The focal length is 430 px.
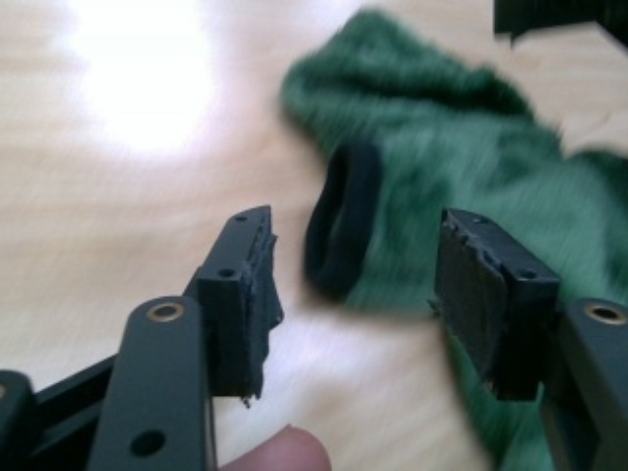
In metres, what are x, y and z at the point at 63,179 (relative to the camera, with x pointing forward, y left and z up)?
(0.134, 0.079, 0.018)

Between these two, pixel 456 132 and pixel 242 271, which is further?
pixel 456 132

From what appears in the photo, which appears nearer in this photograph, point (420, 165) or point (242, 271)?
point (242, 271)

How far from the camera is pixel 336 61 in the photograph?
18.9 centimetres

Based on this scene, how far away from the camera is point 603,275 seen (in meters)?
0.137

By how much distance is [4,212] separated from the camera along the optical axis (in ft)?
0.398

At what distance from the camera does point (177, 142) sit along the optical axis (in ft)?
0.519

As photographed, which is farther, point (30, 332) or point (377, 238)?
point (377, 238)

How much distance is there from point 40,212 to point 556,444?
0.453 feet

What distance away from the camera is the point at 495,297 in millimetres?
77

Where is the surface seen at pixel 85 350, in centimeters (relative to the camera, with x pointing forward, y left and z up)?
(10.7, 5.8, -2.9)

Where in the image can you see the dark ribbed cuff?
(342,230)

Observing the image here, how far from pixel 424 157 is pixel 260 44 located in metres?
0.114

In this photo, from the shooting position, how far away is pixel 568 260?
13.2 centimetres

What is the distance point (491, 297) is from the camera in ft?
0.256

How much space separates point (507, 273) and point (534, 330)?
0.011 m

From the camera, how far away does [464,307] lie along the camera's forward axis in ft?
0.300

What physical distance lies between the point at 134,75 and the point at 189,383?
0.508 feet
